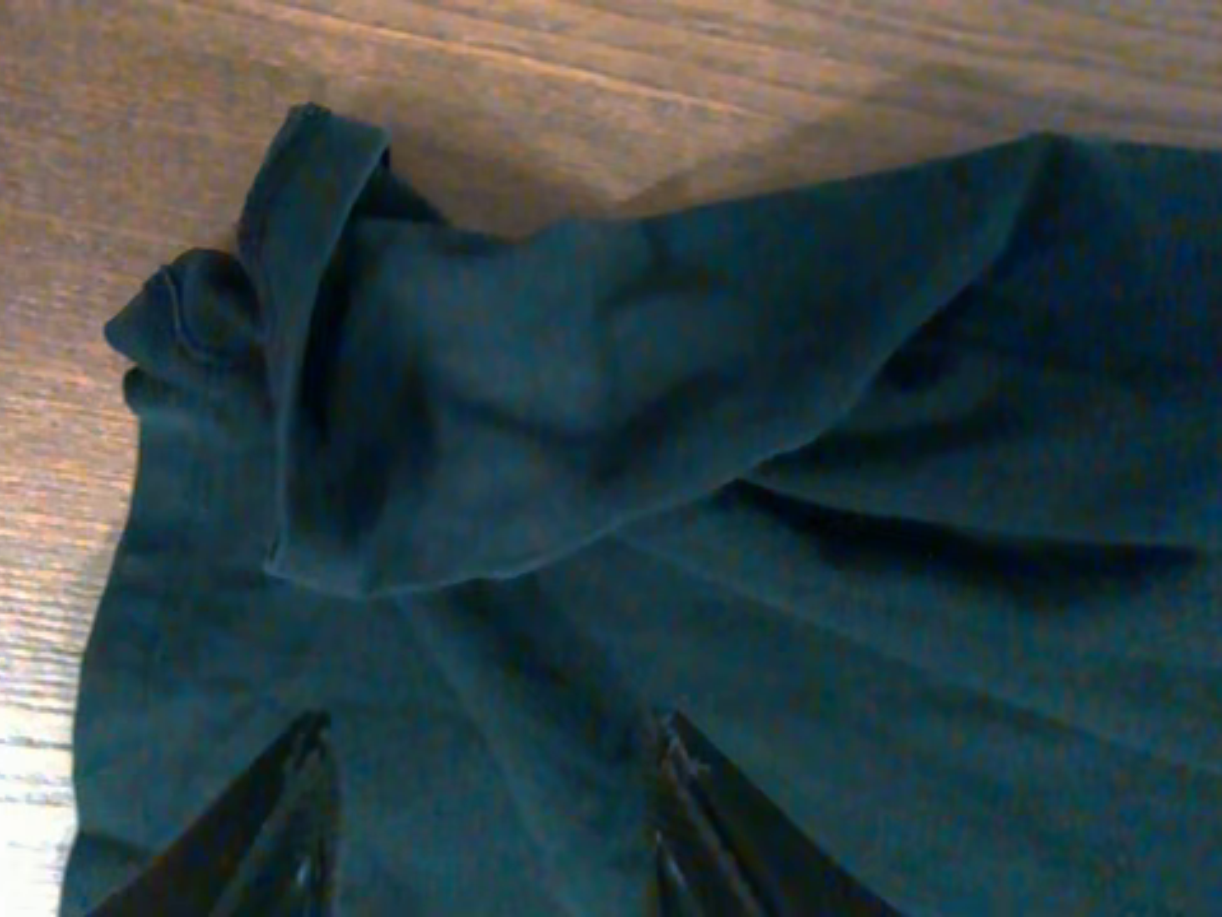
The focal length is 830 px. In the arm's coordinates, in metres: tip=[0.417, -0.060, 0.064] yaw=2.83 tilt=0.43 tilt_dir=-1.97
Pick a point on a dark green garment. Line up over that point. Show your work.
Dark green garment: pixel (813, 467)
Where the gripper would land: (477, 619)
Error right in the image: about 0.065 m
Error up in the image: about 0.030 m
Image right, in the arm's axes = (cos(yaw), sin(yaw)) = (cos(2.83), sin(2.83)) = (-0.952, 0.307)
Image up, in the arm's axes = (-sin(yaw), cos(yaw)) = (-0.307, -0.952)
Move = error right * image right + error up * image up = 0.065 * (-0.952, 0.307) + 0.030 * (-0.307, -0.952) = (-0.071, -0.009) m
Target = tip + move = (0.417, -0.060) + (-0.071, -0.009) = (0.346, -0.069) m
Distance to move = sqrt((-0.071)^2 + (-0.009)^2) = 0.072 m
Lined up before the move (within 0.02 m)? 0.072 >= 0.02, so no
